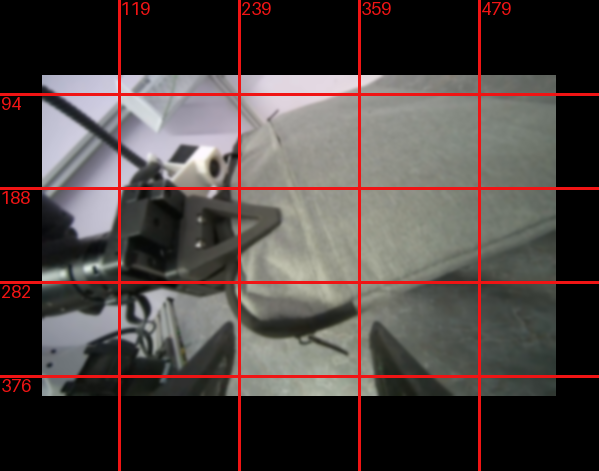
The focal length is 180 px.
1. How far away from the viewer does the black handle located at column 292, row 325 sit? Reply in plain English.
It's 9.9 cm away.
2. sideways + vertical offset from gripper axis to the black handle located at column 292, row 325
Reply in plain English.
The move is 0.4 cm to the left and 0.0 cm up.
